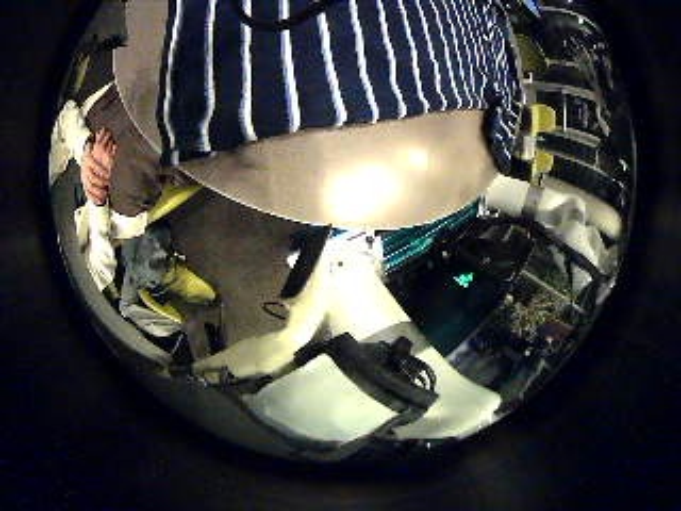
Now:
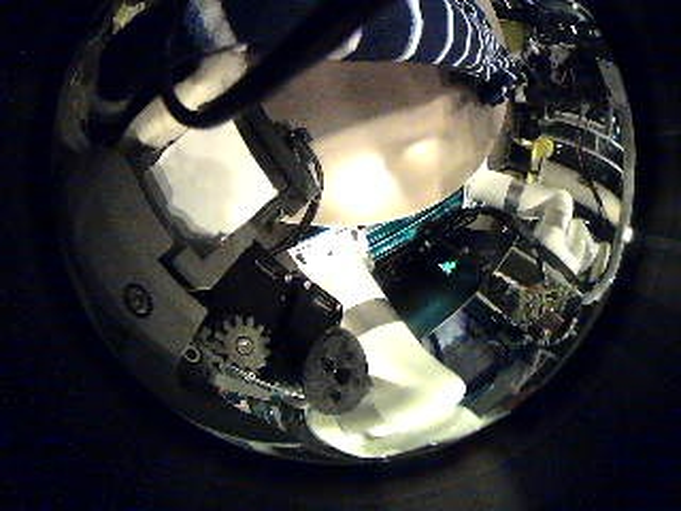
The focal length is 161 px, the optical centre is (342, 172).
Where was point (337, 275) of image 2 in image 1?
[350, 292]
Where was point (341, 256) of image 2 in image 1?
[354, 268]
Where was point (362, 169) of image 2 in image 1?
[399, 153]
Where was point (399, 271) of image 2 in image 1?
[415, 283]
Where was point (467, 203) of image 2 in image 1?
[481, 212]
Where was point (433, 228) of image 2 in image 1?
[449, 236]
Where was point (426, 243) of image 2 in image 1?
[443, 253]
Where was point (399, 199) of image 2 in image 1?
[432, 197]
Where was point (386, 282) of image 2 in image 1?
[396, 297]
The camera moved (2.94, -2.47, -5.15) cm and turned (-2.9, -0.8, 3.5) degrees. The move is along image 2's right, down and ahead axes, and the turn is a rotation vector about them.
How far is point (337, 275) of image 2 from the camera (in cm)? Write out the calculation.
In image 1: (350, 292)
Lens distortion: too large to triangulate
Depth ≈ 22.9 cm
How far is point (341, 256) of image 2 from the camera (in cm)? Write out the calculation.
In image 1: (354, 268)
Lens distortion: too large to triangulate
Depth ≈ 26.2 cm
